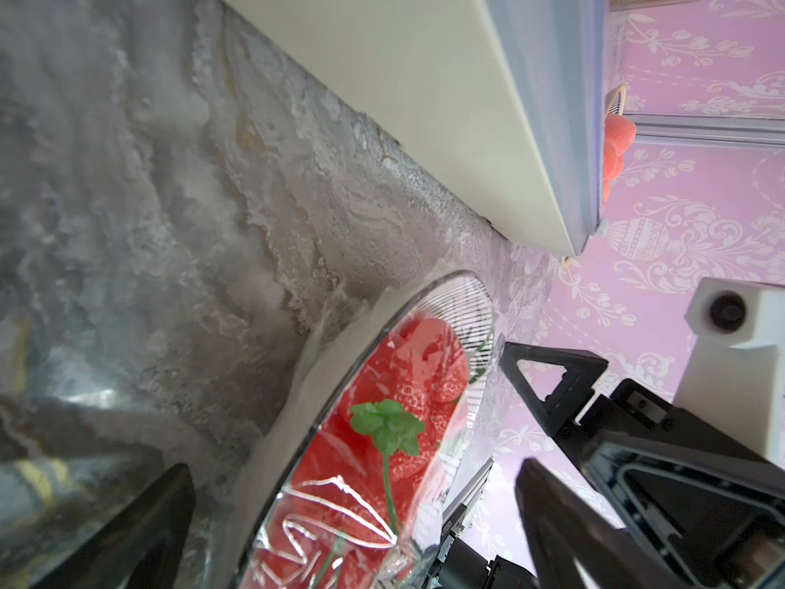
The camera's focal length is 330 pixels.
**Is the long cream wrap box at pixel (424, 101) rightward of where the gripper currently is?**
yes

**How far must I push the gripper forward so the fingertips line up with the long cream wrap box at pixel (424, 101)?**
Roughly 4.2 centimetres ahead of the tips.

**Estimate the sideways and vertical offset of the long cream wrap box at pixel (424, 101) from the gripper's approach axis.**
Move 1.9 centimetres right and 9.0 centimetres up.

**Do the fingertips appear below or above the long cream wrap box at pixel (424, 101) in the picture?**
The fingertips appear below the long cream wrap box at pixel (424, 101) in the picture.

